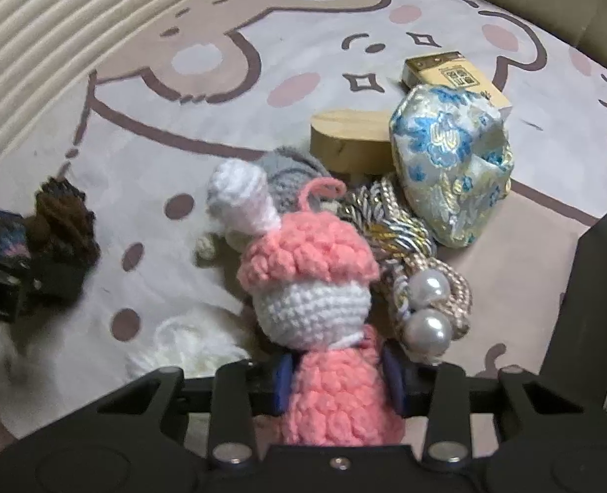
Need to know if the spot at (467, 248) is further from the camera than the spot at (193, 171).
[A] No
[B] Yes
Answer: A
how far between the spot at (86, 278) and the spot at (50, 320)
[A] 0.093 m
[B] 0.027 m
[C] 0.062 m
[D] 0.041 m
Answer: D
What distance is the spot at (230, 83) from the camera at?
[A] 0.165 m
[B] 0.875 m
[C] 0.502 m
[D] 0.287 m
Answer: D
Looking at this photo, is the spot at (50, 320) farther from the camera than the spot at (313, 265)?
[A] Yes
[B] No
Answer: A
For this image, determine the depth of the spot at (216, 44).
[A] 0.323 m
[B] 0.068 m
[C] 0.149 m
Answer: A
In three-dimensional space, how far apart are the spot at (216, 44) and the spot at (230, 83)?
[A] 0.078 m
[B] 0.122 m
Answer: A
